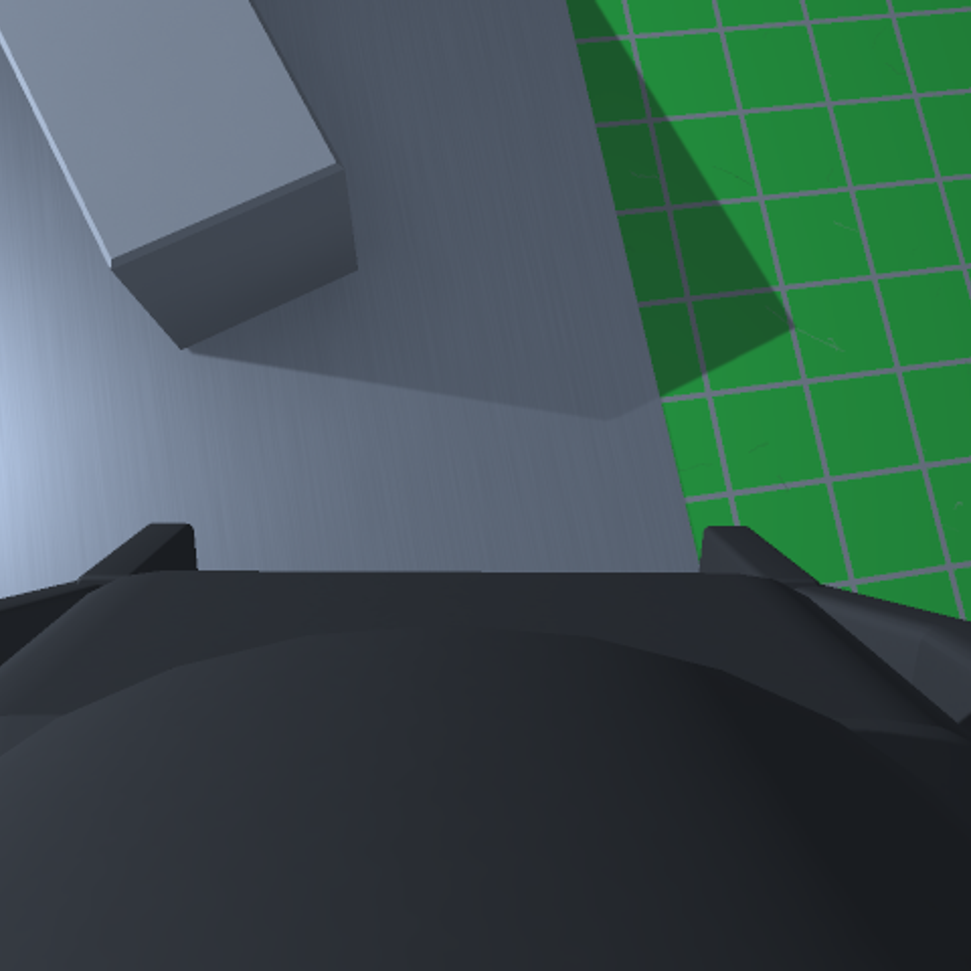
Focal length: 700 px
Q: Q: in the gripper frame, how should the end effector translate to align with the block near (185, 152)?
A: 6.1 centimeters left; 8.3 centimeters up.
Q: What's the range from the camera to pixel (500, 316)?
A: 21.6 centimeters.
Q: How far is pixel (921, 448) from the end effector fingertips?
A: 17.0 centimeters.
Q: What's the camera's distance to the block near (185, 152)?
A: 16.1 centimeters.
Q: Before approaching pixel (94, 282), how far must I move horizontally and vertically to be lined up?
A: 10.6 centimeters left; 5.5 centimeters up.
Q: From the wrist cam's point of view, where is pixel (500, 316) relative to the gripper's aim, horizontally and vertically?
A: 1.6 centimeters right; 4.5 centimeters up.
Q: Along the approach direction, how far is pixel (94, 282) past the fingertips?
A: 9.0 centimeters.
